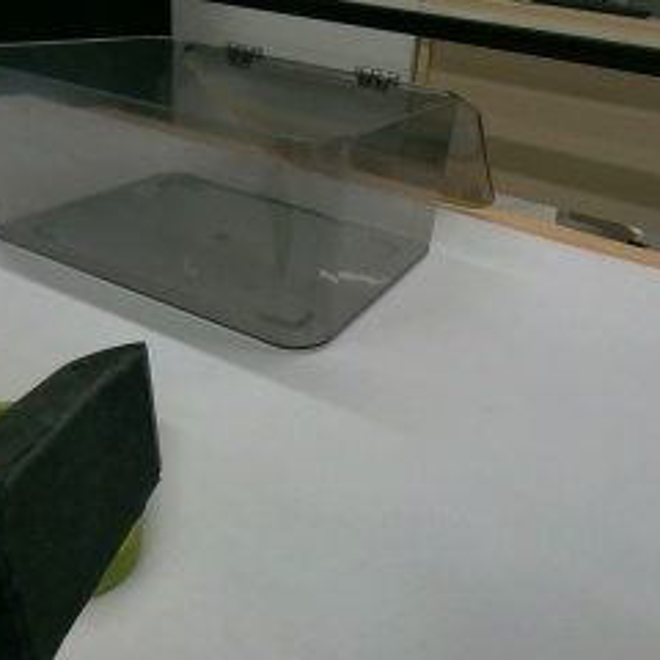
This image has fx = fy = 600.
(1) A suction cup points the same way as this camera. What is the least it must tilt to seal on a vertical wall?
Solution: 32 deg.
